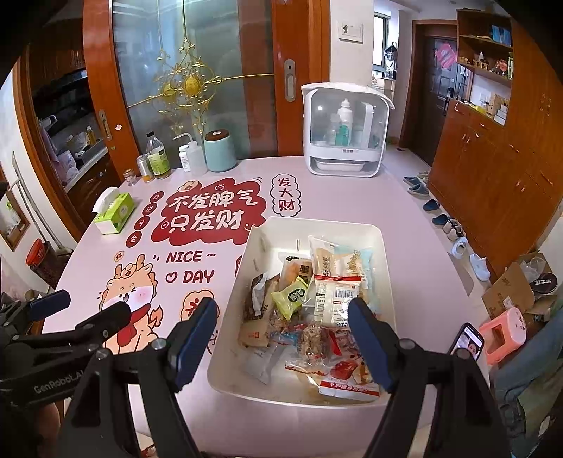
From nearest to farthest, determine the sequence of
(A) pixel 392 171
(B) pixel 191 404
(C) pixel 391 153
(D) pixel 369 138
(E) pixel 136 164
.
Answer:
(B) pixel 191 404
(D) pixel 369 138
(E) pixel 136 164
(A) pixel 392 171
(C) pixel 391 153

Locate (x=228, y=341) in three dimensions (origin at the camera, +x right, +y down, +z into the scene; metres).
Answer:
(-0.079, 0.146, 0.289)

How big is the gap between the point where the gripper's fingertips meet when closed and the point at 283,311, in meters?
0.191

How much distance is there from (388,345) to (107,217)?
0.717 m

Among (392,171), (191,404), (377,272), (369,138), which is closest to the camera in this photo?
(191,404)

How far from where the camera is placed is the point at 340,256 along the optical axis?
1.199ft

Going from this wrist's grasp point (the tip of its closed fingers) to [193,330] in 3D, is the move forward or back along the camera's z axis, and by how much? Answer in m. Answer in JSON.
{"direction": "back", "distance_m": 0.044}

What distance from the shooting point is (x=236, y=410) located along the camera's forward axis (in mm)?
254

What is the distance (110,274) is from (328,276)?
1.751 feet

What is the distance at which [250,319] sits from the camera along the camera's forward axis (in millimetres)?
341

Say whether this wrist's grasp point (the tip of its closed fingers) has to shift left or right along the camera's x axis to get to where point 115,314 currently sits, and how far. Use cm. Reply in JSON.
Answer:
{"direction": "left", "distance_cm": 11.5}

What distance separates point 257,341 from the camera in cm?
30.8

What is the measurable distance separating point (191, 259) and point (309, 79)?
2.218 feet

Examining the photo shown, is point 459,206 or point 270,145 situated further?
point 459,206

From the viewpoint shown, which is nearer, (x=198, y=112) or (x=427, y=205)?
(x=198, y=112)

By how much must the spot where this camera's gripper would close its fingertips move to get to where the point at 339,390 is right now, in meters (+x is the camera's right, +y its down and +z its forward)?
(0.070, 0.147, 0.085)

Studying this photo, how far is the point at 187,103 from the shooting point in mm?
624

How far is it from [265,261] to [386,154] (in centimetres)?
277.5

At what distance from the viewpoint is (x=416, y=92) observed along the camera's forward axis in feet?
6.716

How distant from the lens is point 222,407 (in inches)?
10.03

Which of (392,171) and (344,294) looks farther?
(392,171)

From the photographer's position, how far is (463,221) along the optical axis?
1427mm

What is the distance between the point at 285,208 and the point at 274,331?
35.0cm

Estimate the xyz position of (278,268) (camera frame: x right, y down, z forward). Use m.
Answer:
(-0.008, 0.053, 0.436)

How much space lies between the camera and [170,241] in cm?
50.0

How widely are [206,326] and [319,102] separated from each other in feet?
2.054

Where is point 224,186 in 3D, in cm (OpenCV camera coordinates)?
(-18.5, -17.8, 65.7)
